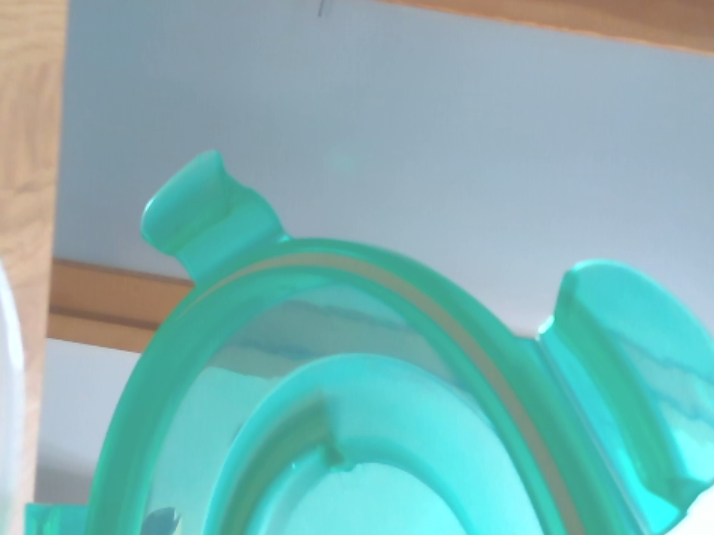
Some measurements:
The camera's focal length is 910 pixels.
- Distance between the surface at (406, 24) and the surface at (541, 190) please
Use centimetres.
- 33.9cm
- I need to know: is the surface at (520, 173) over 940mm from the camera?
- Yes
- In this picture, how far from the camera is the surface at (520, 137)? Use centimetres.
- 140.0cm
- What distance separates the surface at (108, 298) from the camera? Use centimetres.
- 181.4cm
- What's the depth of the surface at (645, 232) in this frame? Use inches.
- 57.7in
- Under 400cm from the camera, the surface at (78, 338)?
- Yes
